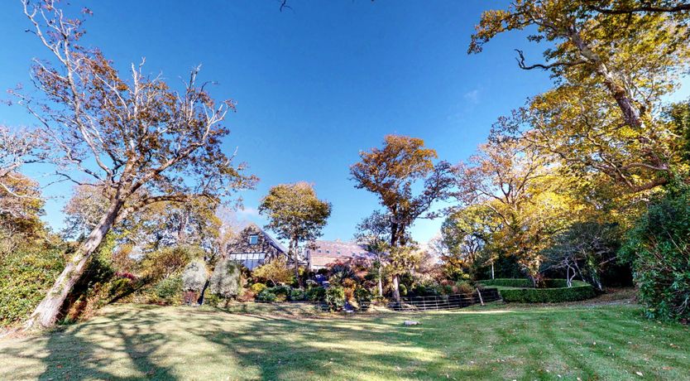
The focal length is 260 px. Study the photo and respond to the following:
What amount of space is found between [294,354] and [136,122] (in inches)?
476

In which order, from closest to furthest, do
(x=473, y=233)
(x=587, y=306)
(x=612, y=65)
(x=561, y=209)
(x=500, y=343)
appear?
(x=500, y=343) → (x=612, y=65) → (x=587, y=306) → (x=561, y=209) → (x=473, y=233)

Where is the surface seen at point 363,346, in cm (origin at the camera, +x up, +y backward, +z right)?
(-408, -686, 49)

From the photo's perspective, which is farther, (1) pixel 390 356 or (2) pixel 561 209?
(2) pixel 561 209

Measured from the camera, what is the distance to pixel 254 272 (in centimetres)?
2312

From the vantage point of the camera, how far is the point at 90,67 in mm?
11078

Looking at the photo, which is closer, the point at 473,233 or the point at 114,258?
the point at 114,258

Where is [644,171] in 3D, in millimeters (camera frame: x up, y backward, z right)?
(811, -10945, 12483)

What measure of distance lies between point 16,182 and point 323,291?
23282 millimetres

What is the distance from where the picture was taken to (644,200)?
36.3 ft

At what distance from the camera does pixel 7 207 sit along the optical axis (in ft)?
47.9

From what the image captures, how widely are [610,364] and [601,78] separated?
409 inches

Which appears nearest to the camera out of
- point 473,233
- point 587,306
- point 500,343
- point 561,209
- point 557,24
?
point 500,343

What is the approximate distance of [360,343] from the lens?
287 inches

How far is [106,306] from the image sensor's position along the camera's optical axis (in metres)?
13.3

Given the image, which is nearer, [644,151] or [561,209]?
[644,151]

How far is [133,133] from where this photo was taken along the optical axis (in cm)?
1188

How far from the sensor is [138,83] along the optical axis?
12039mm

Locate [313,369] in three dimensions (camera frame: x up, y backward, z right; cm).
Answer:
(-351, -514, -61)

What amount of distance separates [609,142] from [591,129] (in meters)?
0.80

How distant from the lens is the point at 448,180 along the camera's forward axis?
1981cm

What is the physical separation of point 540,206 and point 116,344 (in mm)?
21699

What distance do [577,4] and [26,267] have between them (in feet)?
62.1
